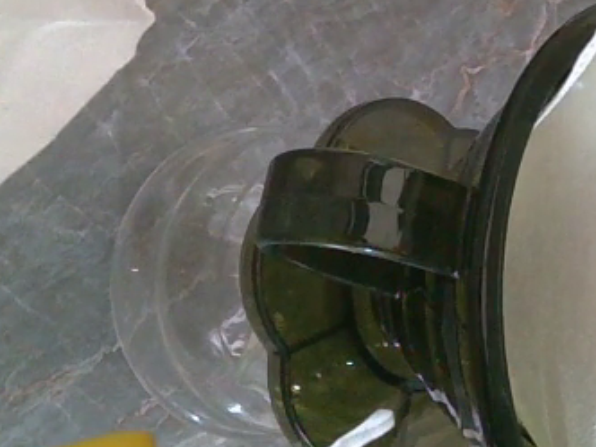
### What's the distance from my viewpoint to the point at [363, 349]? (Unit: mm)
About 167mm

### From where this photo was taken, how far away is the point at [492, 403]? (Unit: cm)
About 9.1cm

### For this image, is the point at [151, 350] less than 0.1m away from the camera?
No

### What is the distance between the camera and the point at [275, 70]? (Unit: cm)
About 27.4cm

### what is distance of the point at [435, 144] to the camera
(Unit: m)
About 0.178m

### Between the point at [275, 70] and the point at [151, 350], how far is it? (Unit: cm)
About 11.3cm

